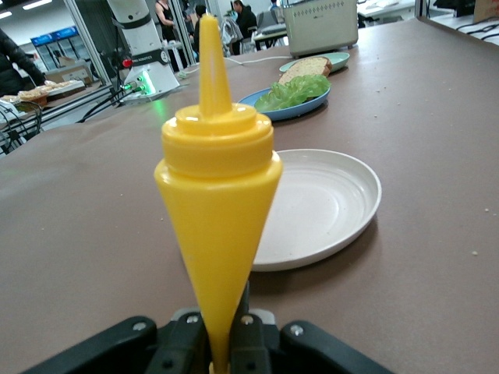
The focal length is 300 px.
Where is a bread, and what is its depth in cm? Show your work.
Location: (313, 65)
Edge pixels: (284, 72), (331, 64)
Apparent span = √((331 − 284)² + (72 − 64)²) = 48 px
Physical span ≈ 10.5 cm
Distance = focal length × physical span ÷ apparent span = 300 × 10.5 ÷ 48 = 65.6 cm
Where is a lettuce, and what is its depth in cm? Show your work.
Location: (304, 87)
Edge pixels: (254, 102), (328, 81)
Apparent span = √((328 − 254)² + (102 − 81)²) = 77 px
Physical span ≈ 14.8 cm
Distance = focal length × physical span ÷ apparent span = 300 × 14.8 ÷ 77 = 57.7 cm
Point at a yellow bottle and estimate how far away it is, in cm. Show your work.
Location: (217, 175)
Edge pixels: (155, 178), (268, 209)
Apparent span = √((268 − 155)² + (209 − 178)²) = 117 px
Physical span ≈ 3.7 cm
Distance = focal length × physical span ÷ apparent span = 300 × 3.7 ÷ 117 = 9.5 cm
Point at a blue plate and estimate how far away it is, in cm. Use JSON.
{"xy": [291, 112], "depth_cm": 54.2}
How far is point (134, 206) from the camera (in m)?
0.41
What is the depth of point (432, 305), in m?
0.20
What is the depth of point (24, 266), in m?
0.34
